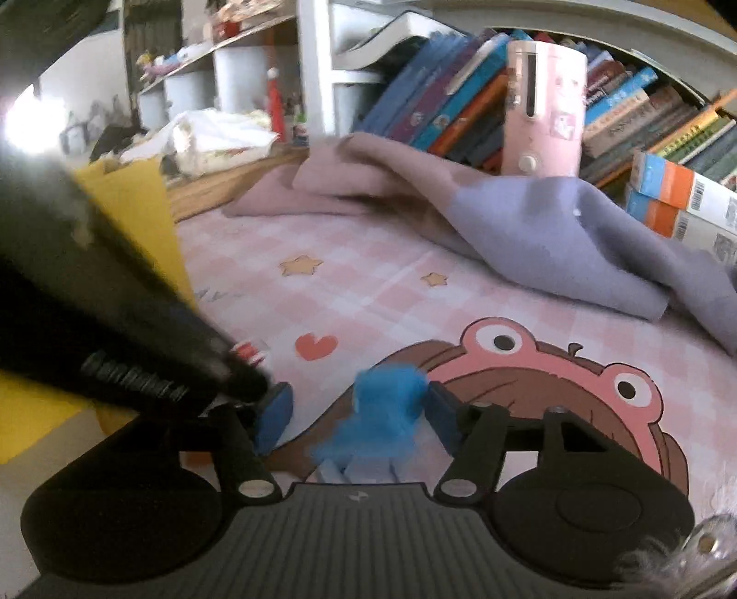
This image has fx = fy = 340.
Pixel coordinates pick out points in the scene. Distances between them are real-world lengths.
range pixel <298, 314> to pixel <295, 512>: 0.181 m
pixel <295, 512> camera range: 0.049 m
pixel <298, 314> depth (from camera): 0.225 m
pixel <211, 138> / pixel <433, 299> distance: 0.291 m
pixel <343, 408> depth: 0.162 m
